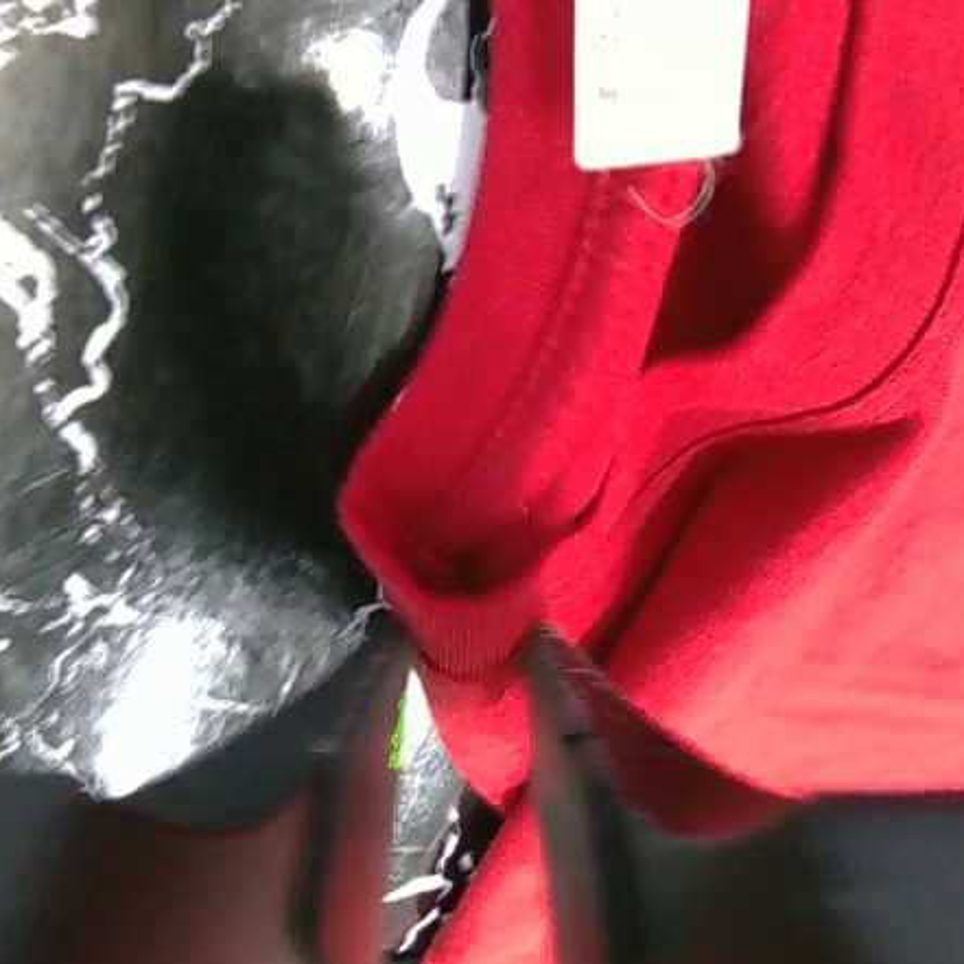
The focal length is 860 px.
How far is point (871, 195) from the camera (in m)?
0.12
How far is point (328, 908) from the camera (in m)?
0.07
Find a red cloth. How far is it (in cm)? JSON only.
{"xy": [816, 453], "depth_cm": 13.8}
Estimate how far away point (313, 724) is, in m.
0.10
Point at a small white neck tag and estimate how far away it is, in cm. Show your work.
Pixel: (661, 64)
Endpoints: (575, 85), (742, 85)
Apparent size = 742 - 575 = 167 px
Physical size ~ 1.9 cm
Distance from the camera = focal length * physical size / apparent size = 860 * 1.9 / 167 = 9.8 cm
